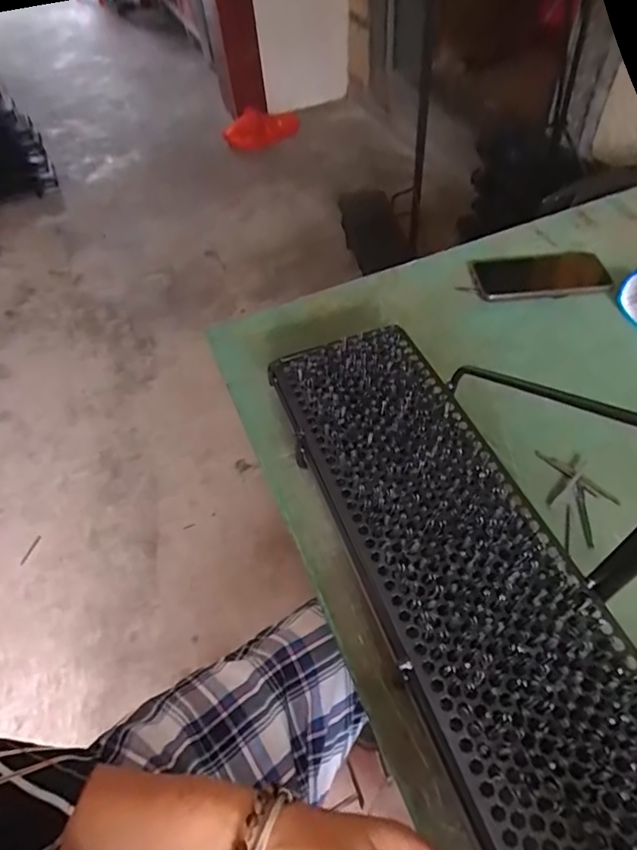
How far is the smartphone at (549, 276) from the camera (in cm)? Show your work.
Edge pixels: (472, 283), (607, 270)
Real span across the view: about 17.3 cm
Apparent span = sqrt((607 - 472)^2 + (283 - 270)^2) = 136 px
Focal length: about 530 px
Depth = focal length * real span / apparent span = 530 * 17.3 / 136 = 67.4 cm
